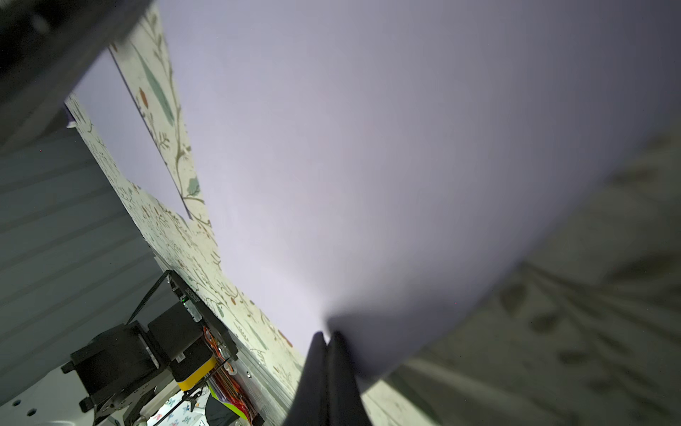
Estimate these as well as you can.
(1) Say the depth of the paper located at 368,147.
A: 4.7 centimetres
B: 2.8 centimetres
Solution: A
(2) Estimate the extra distance from the camera to the point at 153,346 compared with the point at 541,265.
A: 29.1 centimetres
B: 62.3 centimetres
C: 133.3 centimetres
D: 285.1 centimetres
Solution: A
(3) Find the difference in distance from the camera, the point at 202,315 versus the point at 575,254.
A: 7.5 centimetres
B: 15.1 centimetres
C: 3.7 centimetres
D: 30.3 centimetres
Solution: D
(4) Estimate, in the real 3D scene, the distance from the paper located at 368,147 to the point at 541,265.
A: 2.2 centimetres
B: 3.3 centimetres
Solution: B
(5) Distance, the point at 575,254 to the point at 153,346?
A: 82.7 centimetres
B: 23.4 centimetres
C: 44.0 centimetres
Solution: C
(6) Checking: how far is the point at 194,190 from my camera right now?
A: 20.3 centimetres
B: 12.8 centimetres
Solution: B
(7) What is the depth separation between the point at 437,167 and the point at 246,335, the farther of the two?
A: 10.8 centimetres
B: 6.2 centimetres
C: 3.5 centimetres
D: 18.9 centimetres
Solution: D
